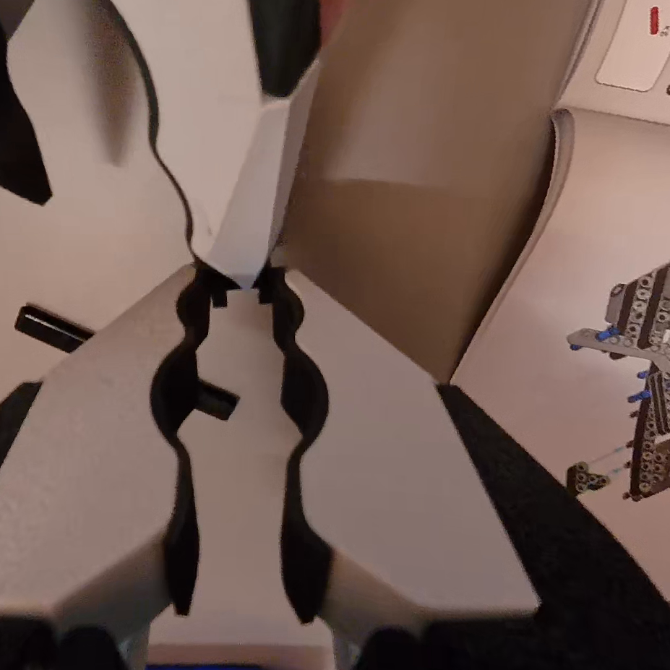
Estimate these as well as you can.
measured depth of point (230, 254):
115 mm
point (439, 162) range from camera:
198 mm
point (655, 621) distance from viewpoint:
69 mm
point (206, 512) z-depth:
244 mm
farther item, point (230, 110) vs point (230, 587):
point (230, 587)
